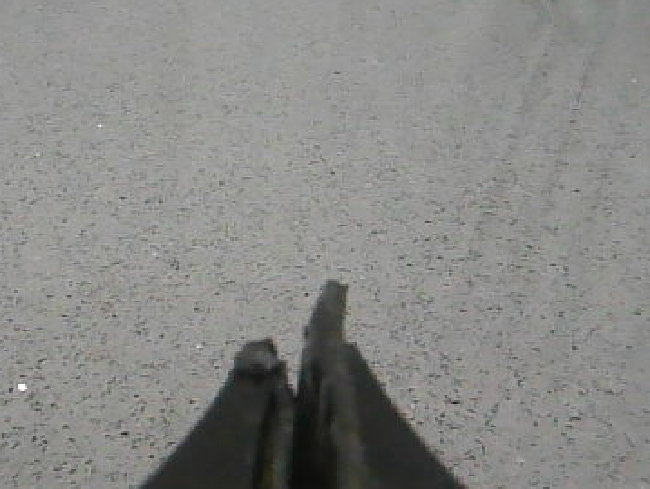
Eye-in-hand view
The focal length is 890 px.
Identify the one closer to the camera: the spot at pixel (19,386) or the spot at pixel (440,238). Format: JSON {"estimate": "spot at pixel (19,386)"}
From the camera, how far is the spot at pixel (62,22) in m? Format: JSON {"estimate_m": 0.703}
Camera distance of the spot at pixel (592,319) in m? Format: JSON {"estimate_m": 0.410}
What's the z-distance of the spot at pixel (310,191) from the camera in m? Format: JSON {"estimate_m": 0.496}
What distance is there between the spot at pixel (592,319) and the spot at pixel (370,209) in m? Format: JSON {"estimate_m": 0.132}
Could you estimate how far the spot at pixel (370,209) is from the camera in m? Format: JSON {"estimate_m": 0.482}
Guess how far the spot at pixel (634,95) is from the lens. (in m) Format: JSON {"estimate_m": 0.629}
